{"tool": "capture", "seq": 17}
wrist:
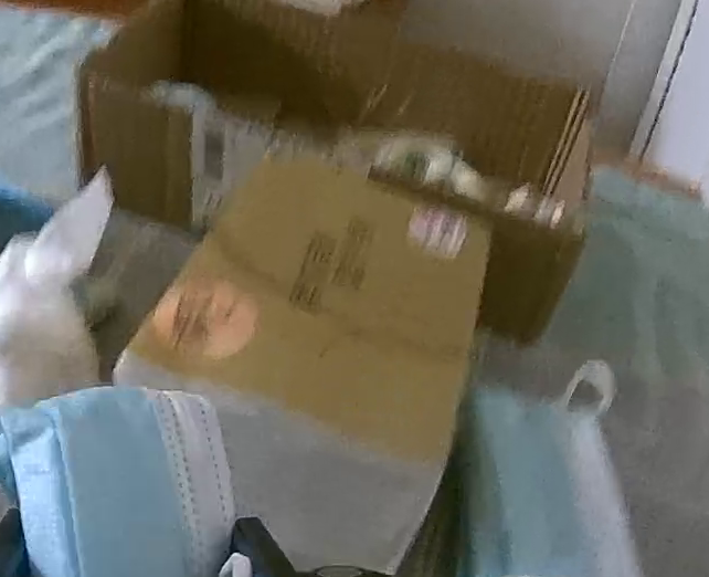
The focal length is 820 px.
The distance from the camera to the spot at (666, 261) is forty-four centimetres.
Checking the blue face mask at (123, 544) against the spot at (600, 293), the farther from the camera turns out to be the spot at (600, 293).
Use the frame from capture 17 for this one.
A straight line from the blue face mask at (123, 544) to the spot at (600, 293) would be thirty-two centimetres long.
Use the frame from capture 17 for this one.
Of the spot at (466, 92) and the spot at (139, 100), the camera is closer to the spot at (139, 100).
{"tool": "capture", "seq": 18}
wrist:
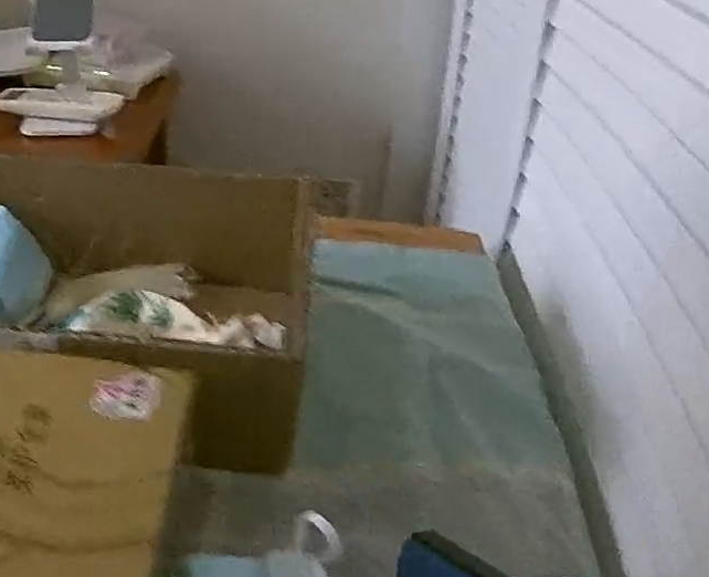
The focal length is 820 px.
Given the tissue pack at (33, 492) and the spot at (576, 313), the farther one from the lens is the spot at (576, 313).
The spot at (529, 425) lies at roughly thirty-seven centimetres from the camera.
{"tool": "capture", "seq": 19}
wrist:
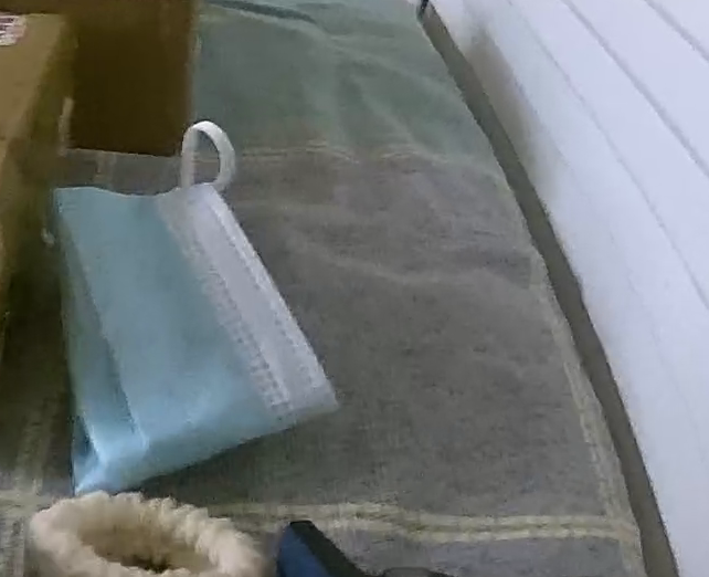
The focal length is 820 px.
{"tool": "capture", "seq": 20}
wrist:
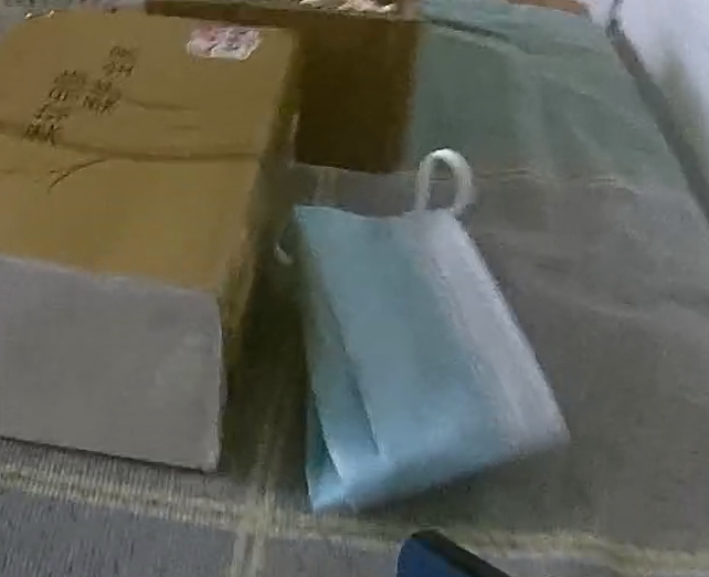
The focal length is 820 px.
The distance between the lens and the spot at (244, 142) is twenty centimetres.
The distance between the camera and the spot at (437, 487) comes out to nineteen centimetres.
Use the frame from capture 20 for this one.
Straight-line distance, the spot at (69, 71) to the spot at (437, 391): thirteen centimetres.
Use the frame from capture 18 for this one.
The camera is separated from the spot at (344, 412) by thirty-six centimetres.
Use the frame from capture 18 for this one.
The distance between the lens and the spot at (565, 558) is thirty centimetres.
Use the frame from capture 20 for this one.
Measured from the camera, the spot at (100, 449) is nineteen centimetres away.
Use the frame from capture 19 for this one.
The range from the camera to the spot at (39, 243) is twenty-two centimetres.
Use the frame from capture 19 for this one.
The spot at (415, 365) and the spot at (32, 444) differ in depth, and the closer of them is the spot at (32, 444).
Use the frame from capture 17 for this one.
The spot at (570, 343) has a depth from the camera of thirty-six centimetres.
